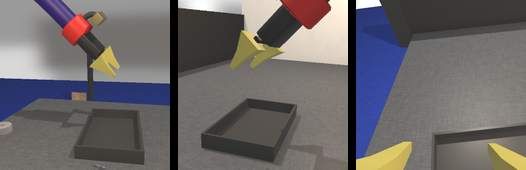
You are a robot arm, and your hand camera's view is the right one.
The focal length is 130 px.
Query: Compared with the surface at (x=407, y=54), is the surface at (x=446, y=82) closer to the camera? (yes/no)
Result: Yes.
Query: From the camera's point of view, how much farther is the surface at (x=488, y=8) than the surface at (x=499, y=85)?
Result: 6.7 inches.
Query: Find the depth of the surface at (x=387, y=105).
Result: 13.9 inches.
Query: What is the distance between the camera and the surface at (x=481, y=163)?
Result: 8.8 inches.
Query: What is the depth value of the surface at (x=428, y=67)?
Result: 16.9 inches.
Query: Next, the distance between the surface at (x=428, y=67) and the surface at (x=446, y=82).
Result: 3.8 inches.
